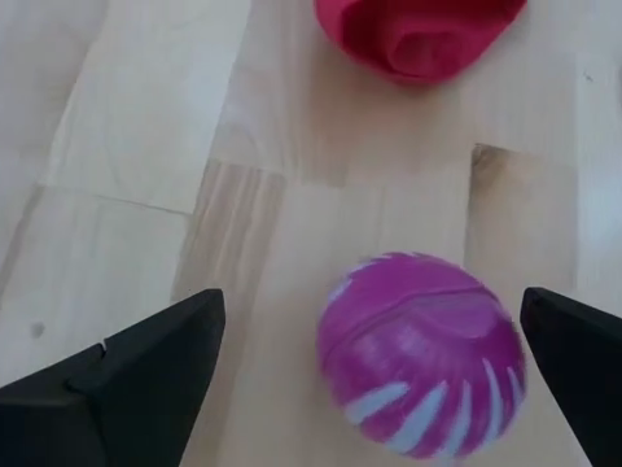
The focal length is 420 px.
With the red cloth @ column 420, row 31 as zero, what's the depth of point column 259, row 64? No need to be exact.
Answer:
3 cm
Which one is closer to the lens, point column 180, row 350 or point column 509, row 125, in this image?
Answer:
Point column 180, row 350
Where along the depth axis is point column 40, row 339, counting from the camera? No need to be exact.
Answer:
12 cm
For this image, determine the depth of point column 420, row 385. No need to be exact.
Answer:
9 cm
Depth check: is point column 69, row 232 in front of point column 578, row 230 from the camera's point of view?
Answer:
Yes
